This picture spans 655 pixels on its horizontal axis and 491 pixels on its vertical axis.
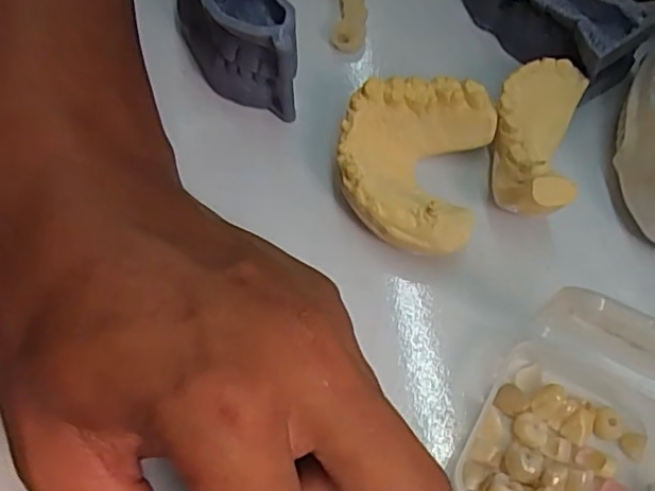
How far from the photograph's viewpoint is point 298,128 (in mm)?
249

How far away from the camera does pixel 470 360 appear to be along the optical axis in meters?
0.211

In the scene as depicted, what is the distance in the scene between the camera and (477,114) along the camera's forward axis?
0.224 meters

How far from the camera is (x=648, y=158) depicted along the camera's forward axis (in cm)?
20.4

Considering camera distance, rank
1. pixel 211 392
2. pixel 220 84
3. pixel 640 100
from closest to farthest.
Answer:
pixel 211 392 < pixel 640 100 < pixel 220 84

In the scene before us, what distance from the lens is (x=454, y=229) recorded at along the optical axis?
20.9 centimetres

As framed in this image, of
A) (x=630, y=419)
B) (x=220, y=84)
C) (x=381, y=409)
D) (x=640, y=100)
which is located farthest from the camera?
(x=220, y=84)

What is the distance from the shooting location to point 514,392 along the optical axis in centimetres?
20.0

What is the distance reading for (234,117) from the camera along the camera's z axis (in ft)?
0.838

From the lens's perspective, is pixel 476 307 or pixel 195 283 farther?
pixel 476 307

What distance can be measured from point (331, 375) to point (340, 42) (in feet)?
0.504

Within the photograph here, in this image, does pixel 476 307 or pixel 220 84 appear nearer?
pixel 476 307

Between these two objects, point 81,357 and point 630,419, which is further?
point 630,419

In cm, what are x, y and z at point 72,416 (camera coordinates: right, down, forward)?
(-5.9, 4.0, 15.6)

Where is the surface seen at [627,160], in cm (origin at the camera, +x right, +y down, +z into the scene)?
(10.6, -3.0, 21.5)

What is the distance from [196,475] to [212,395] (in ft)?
0.058

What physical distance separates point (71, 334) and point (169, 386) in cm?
2.7

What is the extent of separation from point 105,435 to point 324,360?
5.7cm

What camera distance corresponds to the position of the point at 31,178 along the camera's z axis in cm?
17.5

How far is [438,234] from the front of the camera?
207 millimetres

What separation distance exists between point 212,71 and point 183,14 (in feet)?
0.097

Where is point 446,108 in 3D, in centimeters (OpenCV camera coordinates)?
(4.3, -4.9, 22.5)

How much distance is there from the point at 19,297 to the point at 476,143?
154mm
